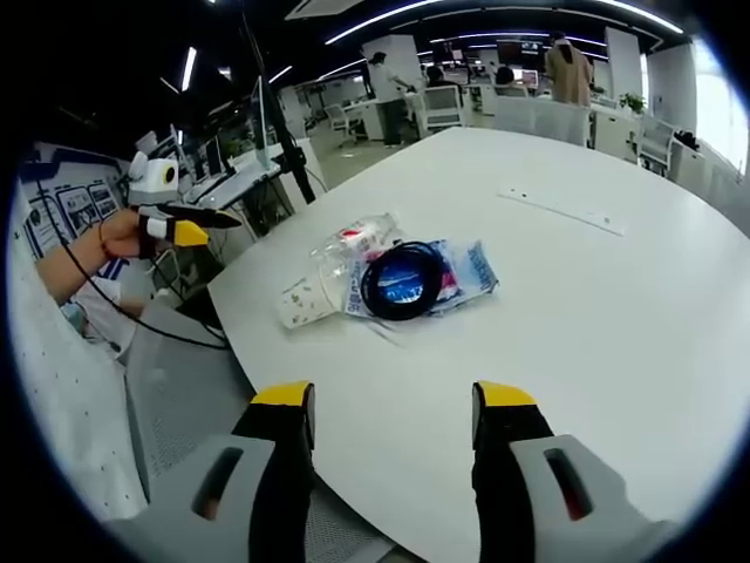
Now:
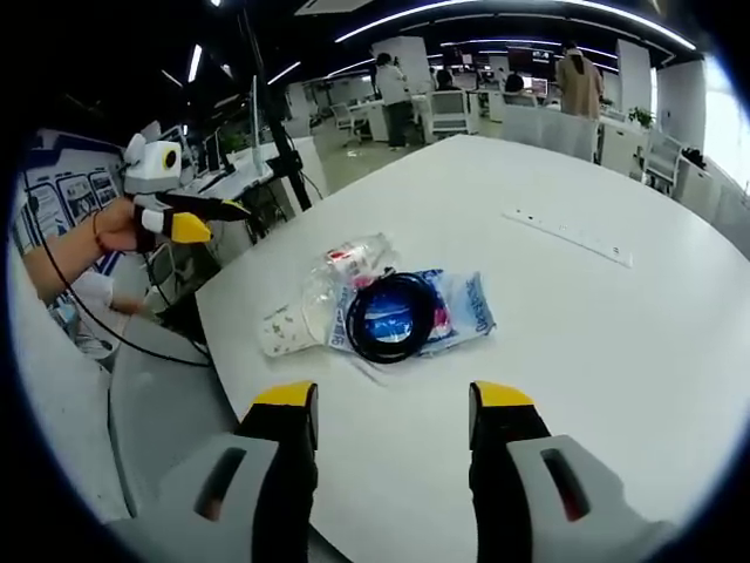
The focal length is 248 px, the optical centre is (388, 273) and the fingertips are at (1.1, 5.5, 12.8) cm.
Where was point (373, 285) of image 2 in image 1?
[383, 256]
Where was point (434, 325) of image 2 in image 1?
[442, 287]
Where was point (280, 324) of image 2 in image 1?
[299, 294]
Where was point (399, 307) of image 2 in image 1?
[408, 274]
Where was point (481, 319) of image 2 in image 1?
[484, 279]
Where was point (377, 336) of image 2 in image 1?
[391, 299]
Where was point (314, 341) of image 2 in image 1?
[332, 309]
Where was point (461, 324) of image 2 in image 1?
[466, 284]
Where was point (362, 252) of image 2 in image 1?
[372, 230]
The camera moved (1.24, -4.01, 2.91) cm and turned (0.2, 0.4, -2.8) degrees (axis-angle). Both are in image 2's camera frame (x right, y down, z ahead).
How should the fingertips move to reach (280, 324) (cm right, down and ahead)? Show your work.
In image 1: (299, 294)
Lens distortion: too large to triangulate
Depth by eye ≈ 28.0 cm
Right of the camera ≈ -13.3 cm
Down from the camera ≈ 6.3 cm
Offset = (right, down, depth) - fingertips = (-13.3, 6.3, 28.0) - (1.1, 5.5, 12.8) = (-14.4, 0.8, 15.2) cm
If I closed now, would that point be between the fingertips? no
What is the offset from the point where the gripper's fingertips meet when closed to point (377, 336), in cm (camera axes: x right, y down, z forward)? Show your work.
In image 1: (391, 299)
Lens distortion: small
Corrected for the turn = (391, 299) rotated by (-0.2, -0.4, 2.8) degrees = (388, 300)
Shift in y = 300 - 336 = -36 px
Pixels from centre = 300 - 273 = 27 px
Depth = (focal length · move down - pixels from centre · move ahead) / shift = (248 · (-4.01) - 27 · 2.91) / (-36) = (-994.48 - 78.57) / (-36) = -1073.05 / (-36) = 29.8 cm
Right of the camera ≈ -1.3 cm
Down from the camera ≈ 7.7 cm
Offset = (right, down, depth) - fingertips = (-1.3, 7.7, 29.8) - (1.1, 5.5, 12.8) = (-2.4, 2.2, 17.0) cm
If I closed now, would that point be between the fingertips? no
